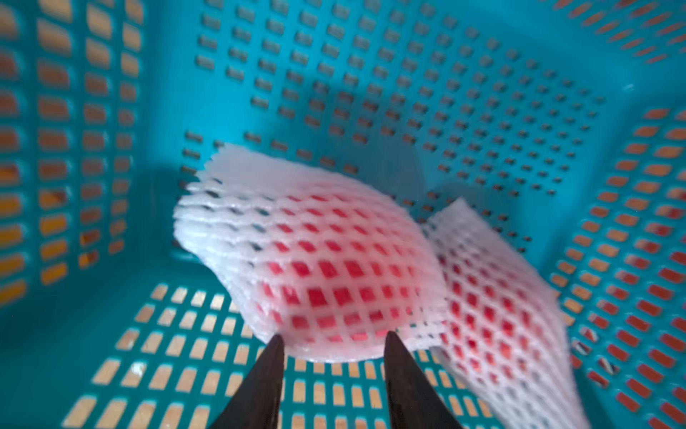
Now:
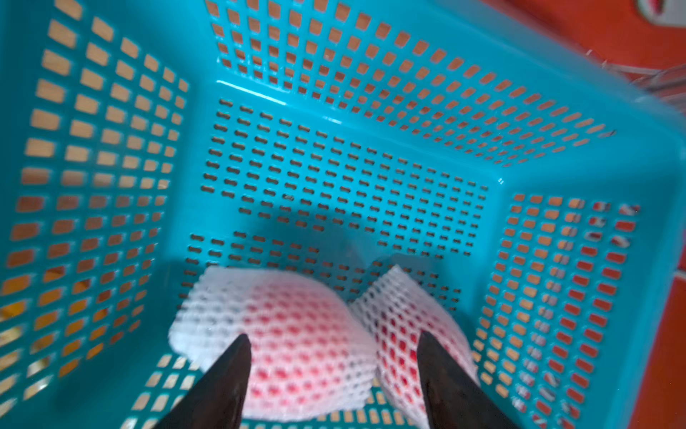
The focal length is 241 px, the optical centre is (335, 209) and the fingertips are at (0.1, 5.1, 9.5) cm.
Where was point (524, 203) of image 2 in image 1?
[664, 122]
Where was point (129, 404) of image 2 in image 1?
[111, 339]
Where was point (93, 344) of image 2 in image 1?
[48, 264]
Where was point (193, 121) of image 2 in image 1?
out of view
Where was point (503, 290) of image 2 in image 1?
[598, 242]
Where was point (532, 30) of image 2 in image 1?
out of view
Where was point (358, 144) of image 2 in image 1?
[431, 8]
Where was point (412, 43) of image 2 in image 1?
out of view
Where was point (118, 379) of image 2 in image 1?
[96, 310]
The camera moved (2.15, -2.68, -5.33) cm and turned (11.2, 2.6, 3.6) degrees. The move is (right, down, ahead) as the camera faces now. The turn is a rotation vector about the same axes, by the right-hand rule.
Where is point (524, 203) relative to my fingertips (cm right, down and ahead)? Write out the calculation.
Match in image 1: (664, 122)
Lens distortion: small
With the camera's turn undone = (664, 122) rotated by (-11.2, -2.6, -3.6) degrees = (614, 158)
Disparity in x = 614 - 524 = 90 px
Pixels from centre = 614 - 335 = 279 px
Depth = (focal length * move right - pixels from centre * move ahead) / disparity = (241 * 2.15 - 279 * (-5.33)) / 90 = (518.15 - (-1487.07)) / 90 = 2005.22 / 90 = 22.3 cm
Right of the camera = (x - centre x) * depth / focal length = (524 - 335) * 22.3 / 241 = 17.5 cm
Down from the camera = (y - centre y) * depth / focal length = (203 - 209) * 22.3 / 241 = -0.6 cm
Offset = (right, down, depth) - fingertips = (17.5, -0.6, 22.3) - (0.1, 5.1, 9.5) = (17.4, -5.7, 12.8) cm
Would the fingertips close on that exact spot? no
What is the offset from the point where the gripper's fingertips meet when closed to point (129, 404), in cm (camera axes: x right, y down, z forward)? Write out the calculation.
Match in image 1: (111, 339)
Lens distortion: small
With the camera's turn undone = (111, 339) rotated by (-11.2, -2.6, -3.6) degrees = (65, 435)
Disparity in x = 65 - 129 = -64 px
Pixels from centre = 65 - 335 = -270 px
Depth = (focal length * move right - pixels from centre * move ahead) / disparity = (241 * 2.15 - (-270) * (-5.33)) / (-64) = (518.15 - 1439.1) / (-64) = -920.95 / (-64) = 14.4 cm
Right of the camera: about -12.4 cm
Down from the camera: about 11.0 cm
Offset = (right, down, depth) - fingertips = (-12.4, 11.0, 14.4) - (0.1, 5.1, 9.5) = (-12.5, 5.9, 4.9) cm
Would the fingertips close on that exact spot? no
